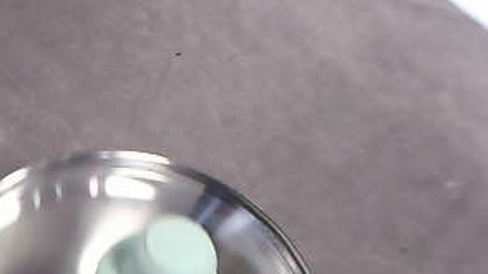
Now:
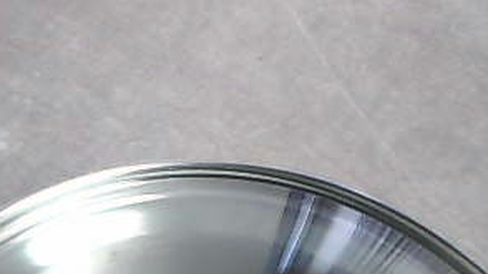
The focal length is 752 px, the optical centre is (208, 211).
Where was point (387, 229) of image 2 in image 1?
[257, 215]
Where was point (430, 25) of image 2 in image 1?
[300, 143]
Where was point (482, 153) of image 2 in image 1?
[314, 231]
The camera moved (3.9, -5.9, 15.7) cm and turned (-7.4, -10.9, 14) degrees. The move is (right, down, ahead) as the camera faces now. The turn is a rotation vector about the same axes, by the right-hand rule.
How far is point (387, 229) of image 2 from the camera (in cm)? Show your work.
Match in image 1: (257, 215)
Lens distortion: small
Without the rotation = (257, 215) rotated by (7.4, 10.9, -14) degrees = (391, 86)
Parallax in y = 86 - 229 = -143 px
Pixels from centre = 86 - 211 = -125 px
Depth = (focal length × move down - pixels from centre × move ahead) / parallax = (752 × (-5.9) - (-125) × 15.7) / (-143) = (-4436.8 - (-1962.5)) / (-143) = -2474.3 / (-143) = 17.3 cm
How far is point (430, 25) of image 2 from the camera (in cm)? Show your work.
Match in image 1: (300, 143)
Lens distortion: small
Without the rotation = (300, 143) rotated by (7.4, 10.9, -14) degrees = (420, -1)
Parallax in y = -1 - 25 = -26 px
Pixels from centre = -1 - 211 = -212 px
Depth = (focal length × move down - pixels from centre × move ahead) / parallax = (752 × (-5.9) - (-212) × 15.7) / (-26) = (-4436.8 - (-3328.4)) / (-26) = -1108.4 / (-26) = 42.6 cm
